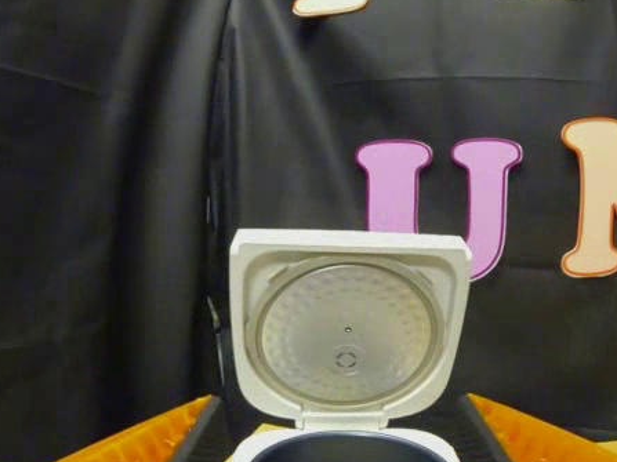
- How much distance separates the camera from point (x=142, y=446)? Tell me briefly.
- The distance from the camera to point (x=142, y=446) is 10.8 cm.
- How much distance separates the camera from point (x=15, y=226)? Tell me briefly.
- The distance from the camera to point (x=15, y=226) is 46.2 cm.
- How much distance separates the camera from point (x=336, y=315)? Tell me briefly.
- The distance from the camera to point (x=336, y=315) is 42.8 cm.
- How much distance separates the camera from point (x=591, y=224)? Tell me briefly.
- The distance from the camera to point (x=591, y=224) is 60.8 cm.
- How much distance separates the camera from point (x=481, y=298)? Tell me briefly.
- The distance from the camera to point (x=481, y=298) is 70.7 cm.
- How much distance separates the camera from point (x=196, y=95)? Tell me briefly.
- The distance from the camera to point (x=196, y=95) is 78.7 cm.
